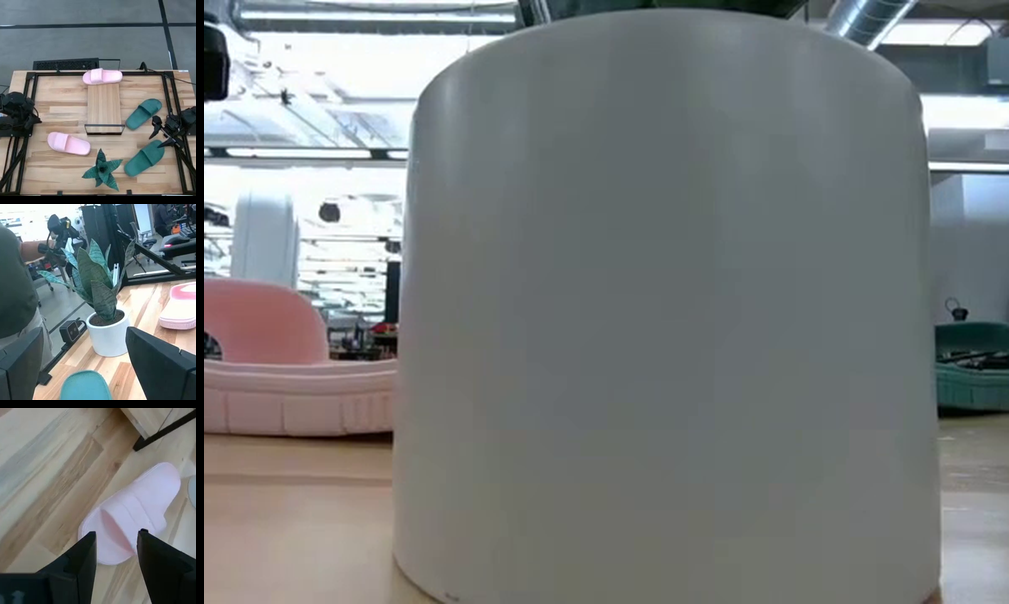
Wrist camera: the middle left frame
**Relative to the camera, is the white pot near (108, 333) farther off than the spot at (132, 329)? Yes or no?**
Yes.

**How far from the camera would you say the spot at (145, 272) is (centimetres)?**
87.5 cm.

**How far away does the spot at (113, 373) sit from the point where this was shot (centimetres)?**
34.5 cm.

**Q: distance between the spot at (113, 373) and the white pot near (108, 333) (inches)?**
3.0 in.

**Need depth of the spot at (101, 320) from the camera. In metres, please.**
0.404 m.

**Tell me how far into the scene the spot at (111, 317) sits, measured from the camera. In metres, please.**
0.396 m.

